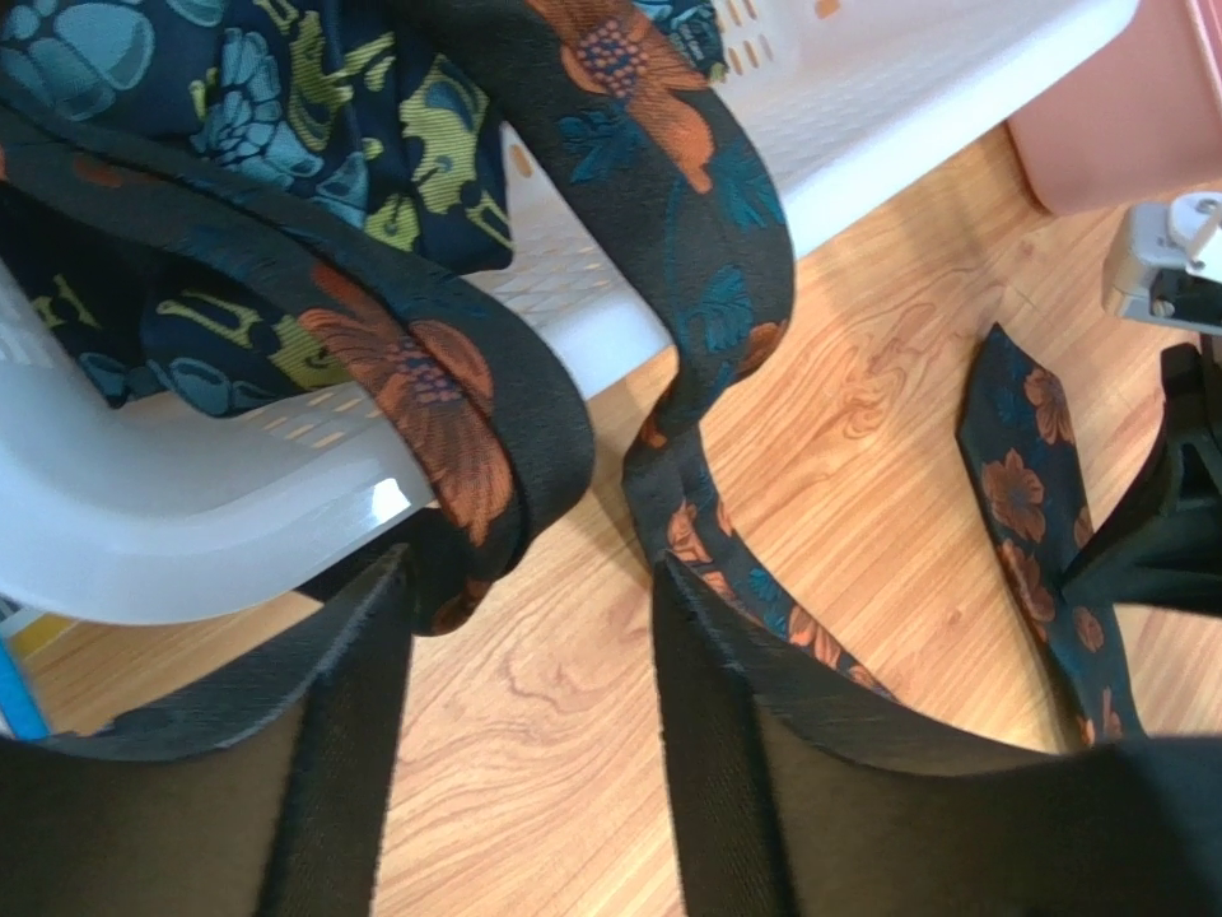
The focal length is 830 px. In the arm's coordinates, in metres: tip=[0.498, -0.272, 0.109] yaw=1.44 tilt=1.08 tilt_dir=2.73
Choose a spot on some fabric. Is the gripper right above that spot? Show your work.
Fabric: pixel (1018, 450)
Going straight down, the gripper lands at: (378, 573)
Offset right in the image ≈ 0.291 m
Offset up in the image ≈ 0.056 m
Image right, in the arm's axes = (cos(yaw), sin(yaw)) = (cos(1.44), sin(1.44)) = (0.130, 0.991)
Image up, in the arm's axes = (-sin(yaw), cos(yaw)) = (-0.991, 0.130)
Move = offset right × image right + offset up × image up = 0.291 × (0.130, 0.991) + 0.056 × (-0.991, 0.130) = (-0.018, 0.296) m
Goal = tip + move = (0.498, -0.272) + (-0.018, 0.296) = (0.480, 0.024) m
Distance to move = √((-0.018)² + 0.296²) = 0.297 m
Lined up (within 0.02 m)? 0.297 ≥ 0.02, so no
